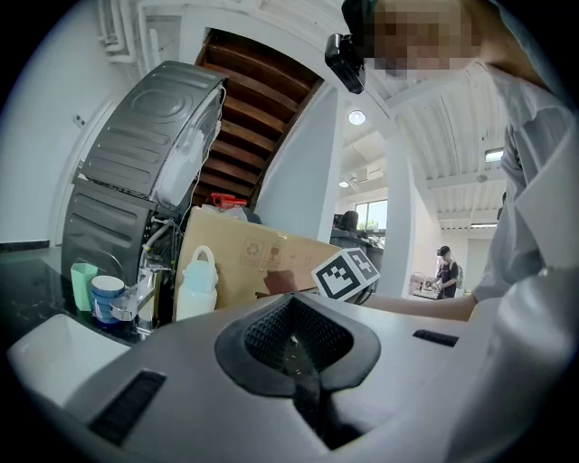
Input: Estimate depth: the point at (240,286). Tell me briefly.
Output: The depth of the point at (240,286) is 0.332 m.
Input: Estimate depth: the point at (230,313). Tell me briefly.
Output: The depth of the point at (230,313) is 0.071 m.
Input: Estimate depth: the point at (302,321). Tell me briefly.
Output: The depth of the point at (302,321) is 0.086 m.
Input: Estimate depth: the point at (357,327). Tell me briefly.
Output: The depth of the point at (357,327) is 0.056 m.
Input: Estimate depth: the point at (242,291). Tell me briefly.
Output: The depth of the point at (242,291) is 0.335 m.
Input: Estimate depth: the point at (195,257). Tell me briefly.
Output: The depth of the point at (195,257) is 0.261 m.
